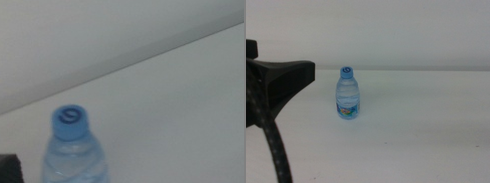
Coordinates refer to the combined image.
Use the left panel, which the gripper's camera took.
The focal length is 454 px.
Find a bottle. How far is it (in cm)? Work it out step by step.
Location: (75, 179)
Edge pixels: (42, 174), (108, 174)
Span in the image = 108 - 42 = 66 px
Physical span: about 6.2 cm
Depth = focal length * physical span / span in the image = 454 * 6.2 / 66 = 42.6 cm
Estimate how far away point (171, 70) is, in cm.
71.4
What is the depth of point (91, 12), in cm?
68.6
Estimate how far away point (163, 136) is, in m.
0.616
